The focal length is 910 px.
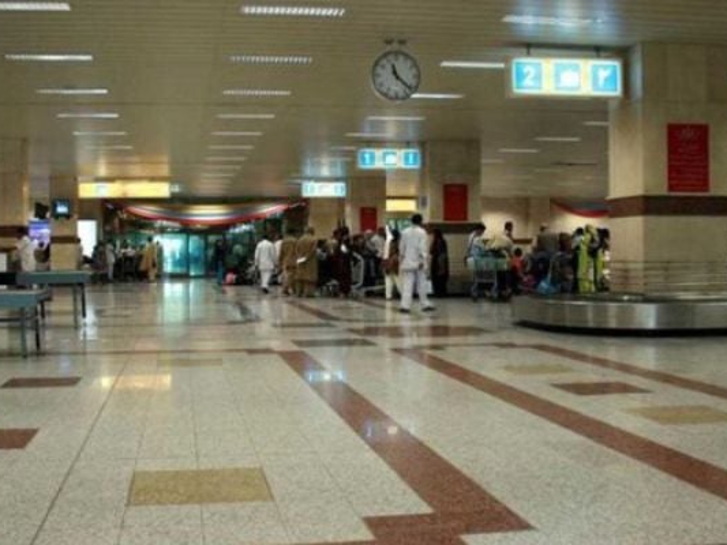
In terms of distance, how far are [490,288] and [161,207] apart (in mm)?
26569

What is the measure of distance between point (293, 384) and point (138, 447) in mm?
2646

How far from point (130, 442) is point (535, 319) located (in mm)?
8835

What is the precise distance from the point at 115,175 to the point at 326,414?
27.1 m

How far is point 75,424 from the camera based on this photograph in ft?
19.9

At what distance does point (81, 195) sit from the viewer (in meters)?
33.2

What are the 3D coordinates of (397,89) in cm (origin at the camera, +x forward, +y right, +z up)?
(1274, 47, 255)

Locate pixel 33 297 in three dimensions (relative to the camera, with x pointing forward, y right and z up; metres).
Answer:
(9.51, -3.47, -0.27)

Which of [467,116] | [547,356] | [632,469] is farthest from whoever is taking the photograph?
[467,116]

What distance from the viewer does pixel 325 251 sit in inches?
965

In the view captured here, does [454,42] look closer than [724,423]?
No

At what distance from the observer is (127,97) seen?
17.0 meters

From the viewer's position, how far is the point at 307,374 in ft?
28.2

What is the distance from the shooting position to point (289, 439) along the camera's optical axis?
5.64 meters

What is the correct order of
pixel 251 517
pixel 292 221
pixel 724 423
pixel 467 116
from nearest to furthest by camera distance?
1. pixel 251 517
2. pixel 724 423
3. pixel 467 116
4. pixel 292 221

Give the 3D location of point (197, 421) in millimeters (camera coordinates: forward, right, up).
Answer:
(6214, -1138, -1021)

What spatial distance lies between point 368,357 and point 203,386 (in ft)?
8.18

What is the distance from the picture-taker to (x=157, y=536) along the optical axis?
3.70m

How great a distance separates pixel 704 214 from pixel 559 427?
8.67 meters

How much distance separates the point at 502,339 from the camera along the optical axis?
1181cm

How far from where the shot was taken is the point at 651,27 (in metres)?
12.5

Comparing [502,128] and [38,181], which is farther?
[38,181]

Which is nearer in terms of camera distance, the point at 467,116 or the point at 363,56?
the point at 363,56
